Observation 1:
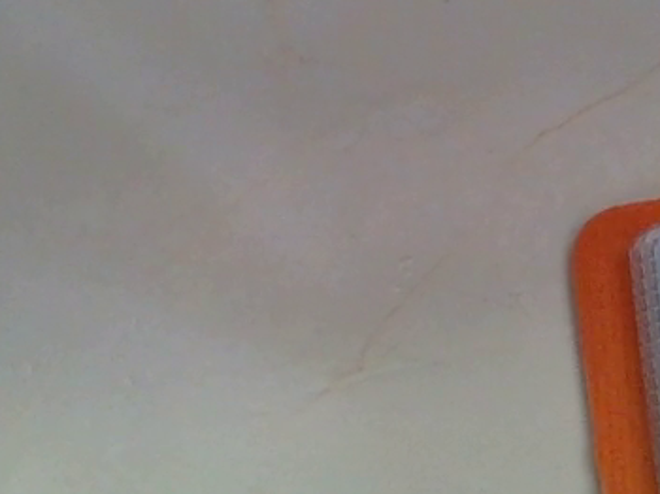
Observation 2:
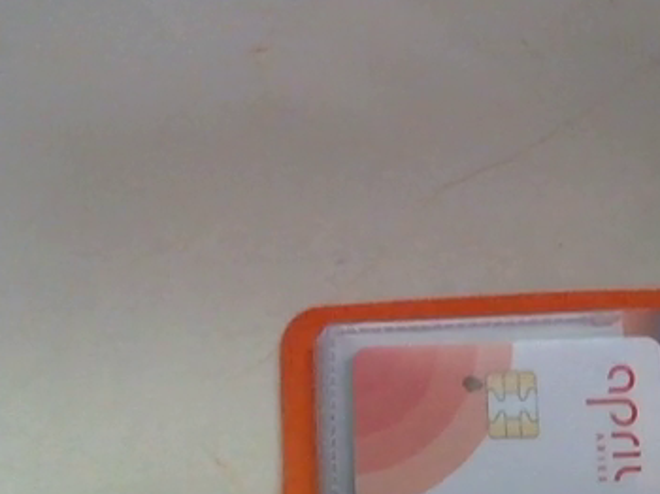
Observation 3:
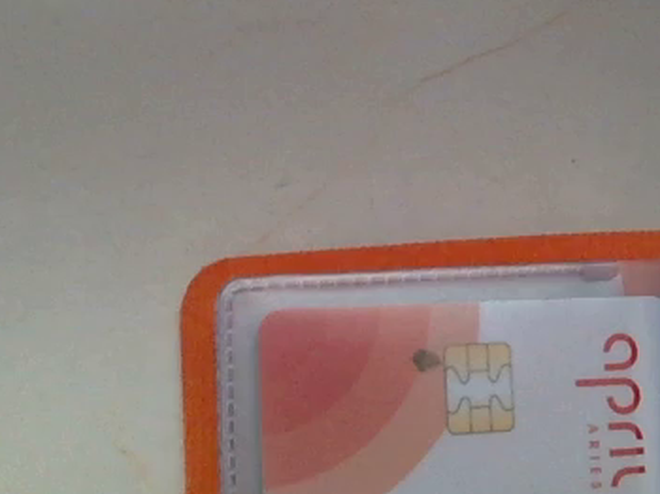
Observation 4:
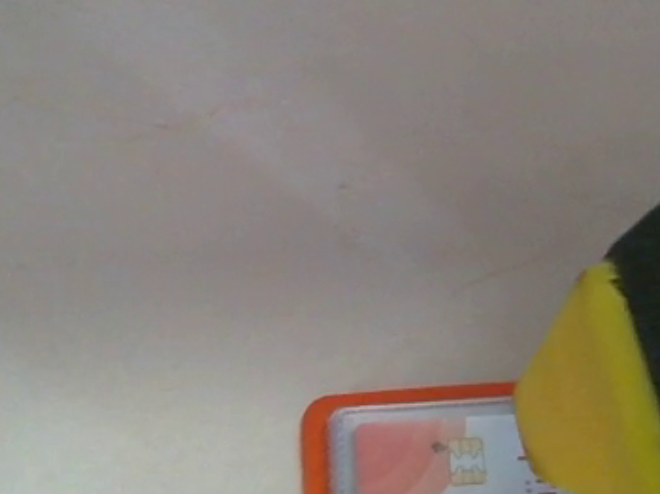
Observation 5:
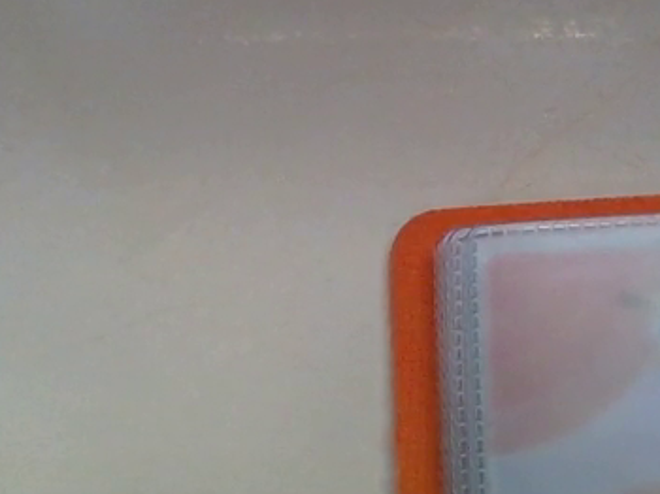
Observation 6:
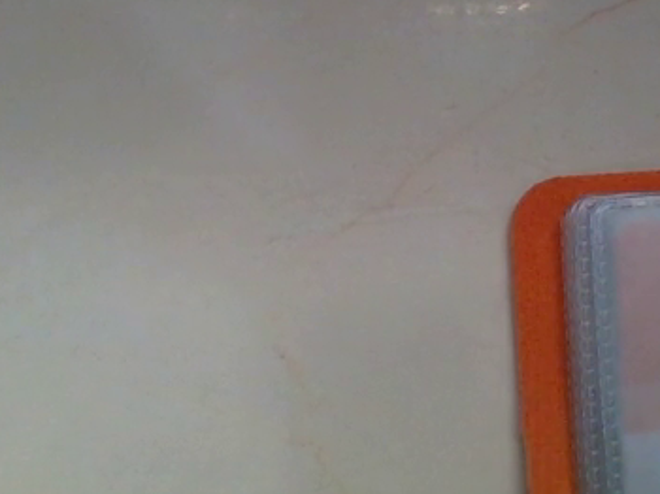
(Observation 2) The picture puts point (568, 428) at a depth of 12.7 cm.
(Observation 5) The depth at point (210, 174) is 11.7 cm.
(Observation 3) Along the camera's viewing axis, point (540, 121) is 10.8 cm out.
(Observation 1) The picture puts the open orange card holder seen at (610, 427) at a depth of 9.7 cm.
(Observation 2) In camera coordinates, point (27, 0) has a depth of 15.2 cm.
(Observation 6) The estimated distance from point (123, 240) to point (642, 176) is 7.3 cm.
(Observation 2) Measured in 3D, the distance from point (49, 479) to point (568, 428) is 9.2 cm.
